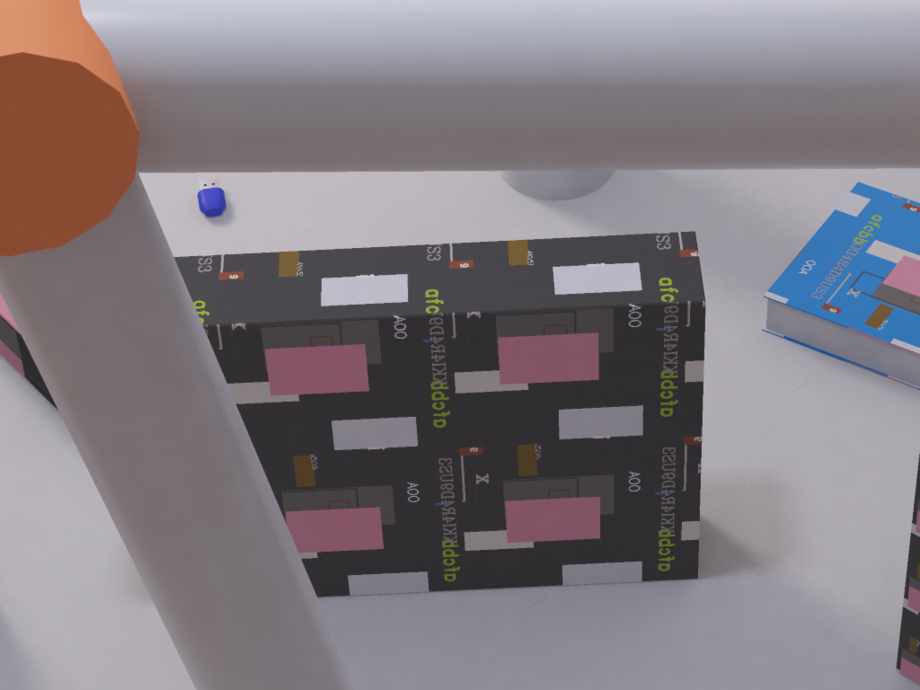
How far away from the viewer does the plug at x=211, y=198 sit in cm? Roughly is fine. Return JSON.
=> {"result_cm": 159}
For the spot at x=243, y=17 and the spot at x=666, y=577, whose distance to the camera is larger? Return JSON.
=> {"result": "spot at x=666, y=577"}
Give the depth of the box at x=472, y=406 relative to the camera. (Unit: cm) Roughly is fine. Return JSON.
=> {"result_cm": 126}
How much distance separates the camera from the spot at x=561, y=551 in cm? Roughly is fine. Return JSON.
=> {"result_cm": 133}
